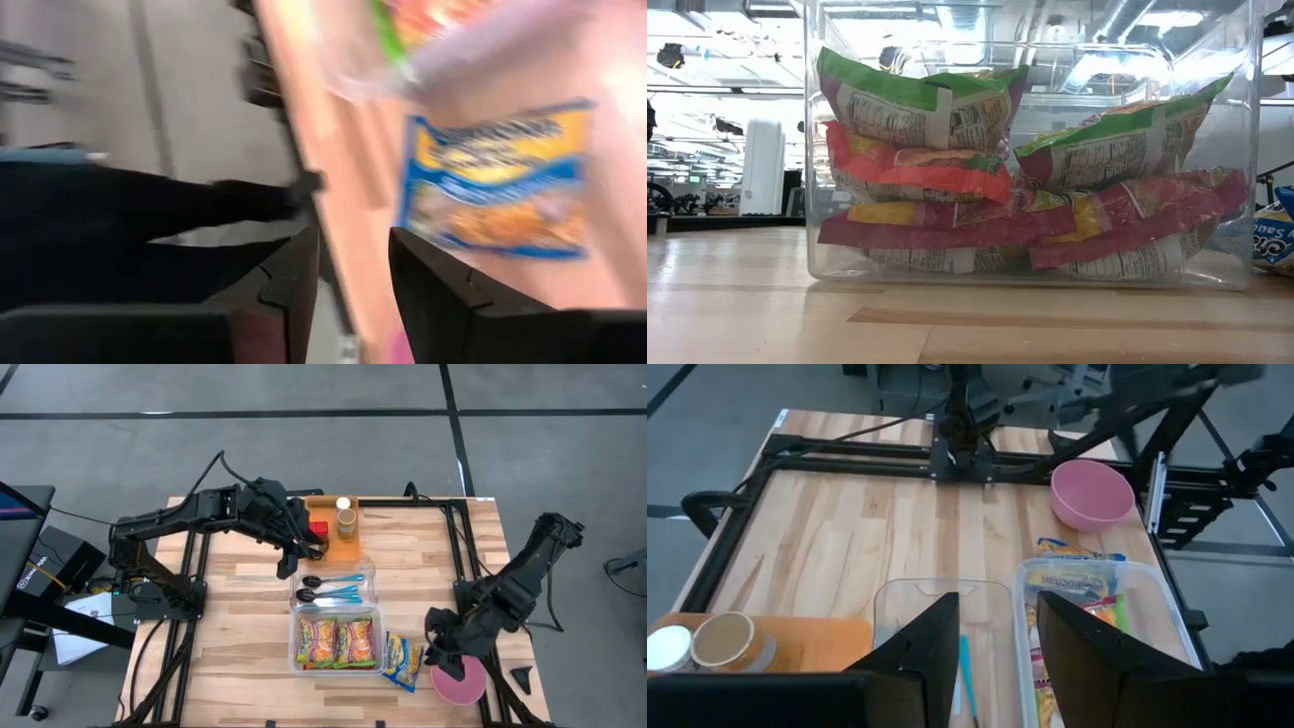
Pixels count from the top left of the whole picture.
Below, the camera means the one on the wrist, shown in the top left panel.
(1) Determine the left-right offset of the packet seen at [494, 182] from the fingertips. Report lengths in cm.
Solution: right by 11.8 centimetres
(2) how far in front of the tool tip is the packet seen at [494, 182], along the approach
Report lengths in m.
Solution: 0.136 metres
